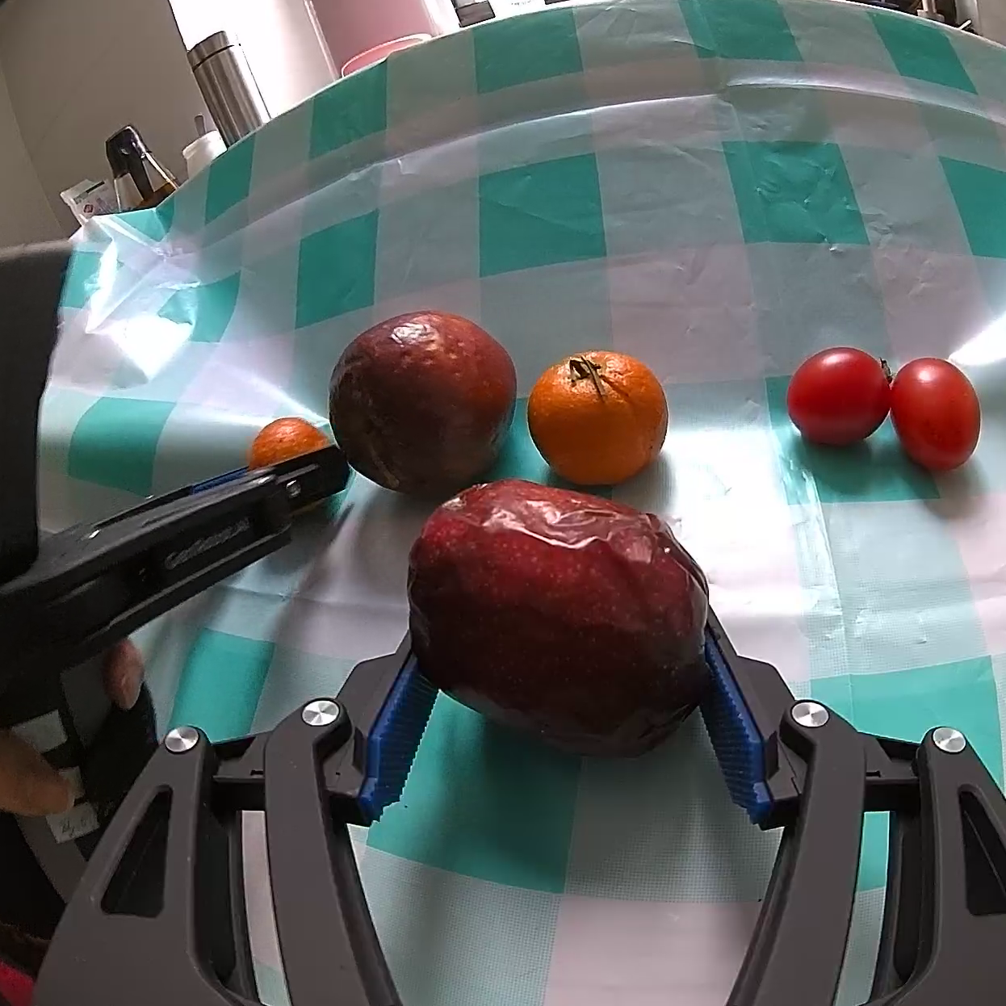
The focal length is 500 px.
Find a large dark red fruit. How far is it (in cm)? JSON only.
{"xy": [555, 608], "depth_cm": 8.3}
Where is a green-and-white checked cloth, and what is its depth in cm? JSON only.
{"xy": [721, 189], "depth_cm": 17.6}
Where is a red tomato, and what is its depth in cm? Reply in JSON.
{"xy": [837, 396], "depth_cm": 14.0}
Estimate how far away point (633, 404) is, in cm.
14.6
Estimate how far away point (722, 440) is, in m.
0.17
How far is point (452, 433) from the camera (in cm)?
15.0
